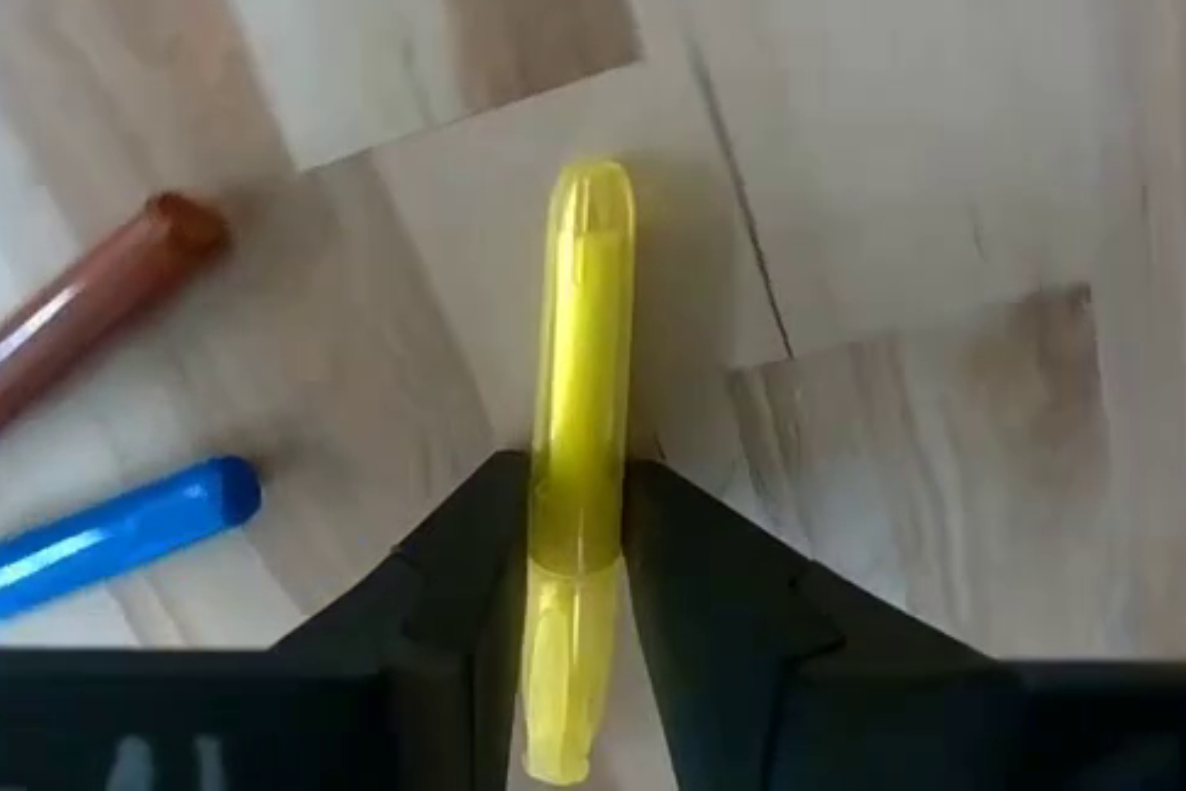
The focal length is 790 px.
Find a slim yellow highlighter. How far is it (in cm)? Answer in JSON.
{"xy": [589, 303], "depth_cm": 9.0}
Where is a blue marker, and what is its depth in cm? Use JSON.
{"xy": [191, 506], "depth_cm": 10.1}
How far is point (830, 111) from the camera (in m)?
0.08
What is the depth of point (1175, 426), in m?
0.09
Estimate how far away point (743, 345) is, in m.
0.09
